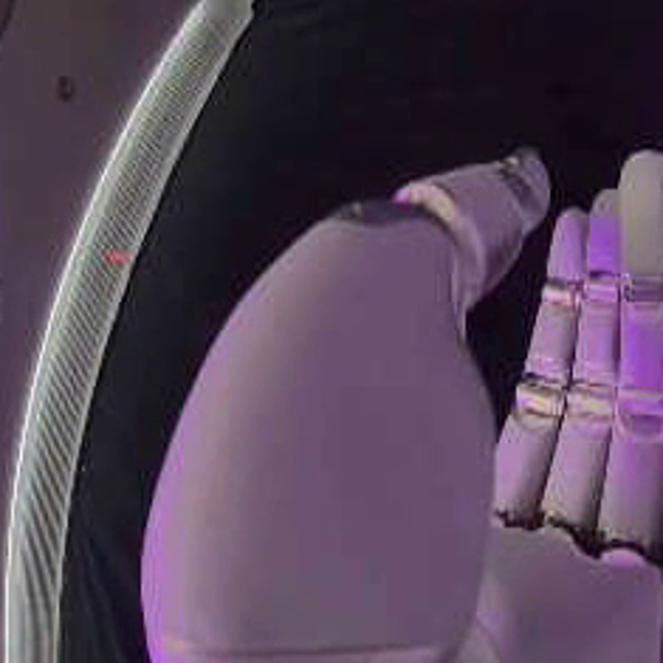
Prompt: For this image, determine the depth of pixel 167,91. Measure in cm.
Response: about 129.9cm

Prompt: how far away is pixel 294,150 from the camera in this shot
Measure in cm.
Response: about 91.9cm

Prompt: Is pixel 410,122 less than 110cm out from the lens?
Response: yep

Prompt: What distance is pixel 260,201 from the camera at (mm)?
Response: about 945mm

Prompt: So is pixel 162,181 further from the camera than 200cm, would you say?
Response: nope

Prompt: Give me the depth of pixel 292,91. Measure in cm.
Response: about 100.6cm

